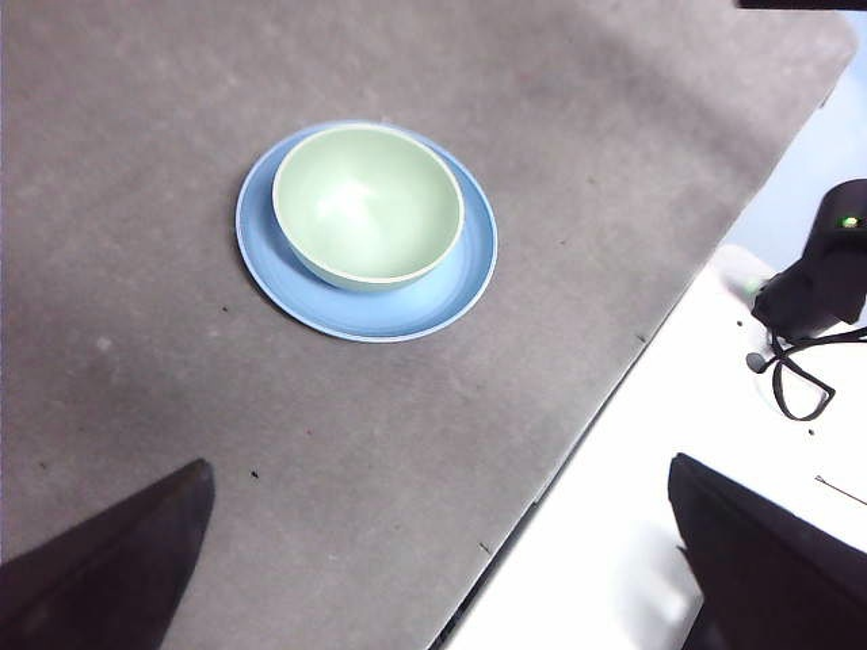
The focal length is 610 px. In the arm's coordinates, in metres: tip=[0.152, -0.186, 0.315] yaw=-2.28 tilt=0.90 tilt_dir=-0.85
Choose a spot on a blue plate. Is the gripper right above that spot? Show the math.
Blue plate: at (416, 310)
Spot straight below the gripper: (362, 618)
Gap right in the picture ≈ 0.027 m
Gap up in the picture ≈ 0.209 m
Picture right, in the arm's axes = (cos(yaw), sin(yaw)) = (cos(-2.28), sin(-2.28)) = (-0.651, -0.759)
Picture up, in the arm's axes = (-sin(yaw), cos(yaw)) = (0.759, -0.651)
Move = gap right * picture right + gap up * picture up = 0.027 * (-0.651, -0.759) + 0.209 * (0.759, -0.651) = (0.141, -0.157) m
Target = tip + move = (0.152, -0.186) + (0.141, -0.157) = (0.293, -0.343) m
Length of the move = sqrt(0.141^2 + (-0.157)^2) = 0.211 m
Lined up (within 0.02 m)? 0.211 >= 0.02, so no
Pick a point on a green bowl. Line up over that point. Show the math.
Green bowl: at (369, 203)
Spot straight below the gripper: (362, 618)
Gap right in the picture ≈ -0.015 m
Gap up in the picture ≈ 0.300 m
Picture right, in the arm's axes = (cos(yaw), sin(yaw)) = (cos(-2.28), sin(-2.28)) = (-0.651, -0.759)
Picture up, in the arm's axes = (-sin(yaw), cos(yaw)) = (0.759, -0.651)
Move = gap right * picture right + gap up * picture up = -0.015 * (-0.651, -0.759) + 0.300 * (0.759, -0.651) = (0.237, -0.184) m
Target = tip + move = (0.152, -0.186) + (0.237, -0.184) = (0.389, -0.370) m
Length of the move = sqrt(0.237^2 + (-0.184)^2) = 0.300 m
Lined up before the move (within 0.02 m)? 0.300 >= 0.02, so no
